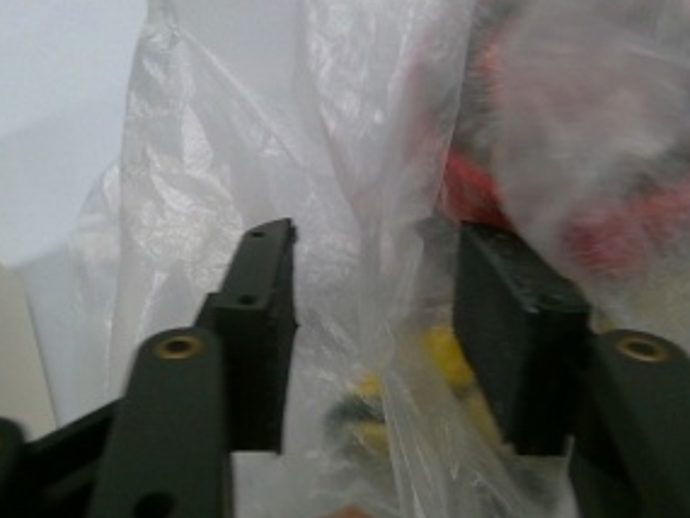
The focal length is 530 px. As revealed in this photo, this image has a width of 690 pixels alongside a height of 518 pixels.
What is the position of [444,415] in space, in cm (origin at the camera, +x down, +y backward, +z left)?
(3.0, -10.2, -1.9)

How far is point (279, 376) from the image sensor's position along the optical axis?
82 mm

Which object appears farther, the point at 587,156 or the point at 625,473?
the point at 587,156

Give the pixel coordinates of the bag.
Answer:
[296,112]

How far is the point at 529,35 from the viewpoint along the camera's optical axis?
3.82 inches

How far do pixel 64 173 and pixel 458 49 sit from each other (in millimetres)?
170

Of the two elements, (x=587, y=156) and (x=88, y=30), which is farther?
(x=88, y=30)

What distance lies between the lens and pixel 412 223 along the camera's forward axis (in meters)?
0.104

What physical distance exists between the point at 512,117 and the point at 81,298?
150 millimetres

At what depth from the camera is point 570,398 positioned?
2.99 inches

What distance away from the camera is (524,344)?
0.074 metres

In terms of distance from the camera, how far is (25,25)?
255 millimetres

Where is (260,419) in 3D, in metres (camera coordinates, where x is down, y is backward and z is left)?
(0.025, -0.080, 0.013)

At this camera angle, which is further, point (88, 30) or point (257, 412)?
point (88, 30)

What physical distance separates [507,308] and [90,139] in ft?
0.632

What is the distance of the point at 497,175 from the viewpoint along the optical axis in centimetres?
9.1

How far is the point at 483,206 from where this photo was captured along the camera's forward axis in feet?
0.311
